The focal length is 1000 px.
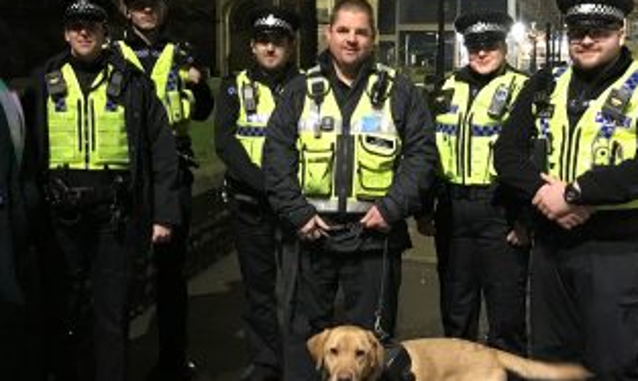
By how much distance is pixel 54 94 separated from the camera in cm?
474

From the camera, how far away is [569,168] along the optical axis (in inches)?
159

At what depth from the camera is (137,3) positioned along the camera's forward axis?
5.55 m

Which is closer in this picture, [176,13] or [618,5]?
[618,5]

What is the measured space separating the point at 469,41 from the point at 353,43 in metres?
1.11

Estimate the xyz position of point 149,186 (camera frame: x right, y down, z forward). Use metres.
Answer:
(-0.85, -0.02, 5.03)

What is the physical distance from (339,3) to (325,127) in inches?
21.9

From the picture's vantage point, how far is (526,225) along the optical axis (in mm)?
4630

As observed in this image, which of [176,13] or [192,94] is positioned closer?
[192,94]

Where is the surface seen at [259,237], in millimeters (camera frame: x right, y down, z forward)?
(-351, 278, 5929)

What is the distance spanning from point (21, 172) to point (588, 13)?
2.57 m

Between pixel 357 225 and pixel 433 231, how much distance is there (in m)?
0.92

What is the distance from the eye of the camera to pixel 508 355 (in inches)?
167

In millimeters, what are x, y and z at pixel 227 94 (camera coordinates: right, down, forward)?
(-530, -553, 5775)

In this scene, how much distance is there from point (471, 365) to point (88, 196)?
1.96 m

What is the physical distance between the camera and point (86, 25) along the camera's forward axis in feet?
15.5

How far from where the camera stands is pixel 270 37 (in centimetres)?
561

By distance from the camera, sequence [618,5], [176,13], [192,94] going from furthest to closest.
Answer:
[176,13] > [192,94] > [618,5]

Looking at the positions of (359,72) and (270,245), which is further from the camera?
(270,245)

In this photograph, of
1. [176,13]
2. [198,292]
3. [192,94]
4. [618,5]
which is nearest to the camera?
[618,5]

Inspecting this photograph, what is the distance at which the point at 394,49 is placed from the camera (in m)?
61.5

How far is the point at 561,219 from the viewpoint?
396 cm

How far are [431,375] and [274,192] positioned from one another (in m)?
1.03
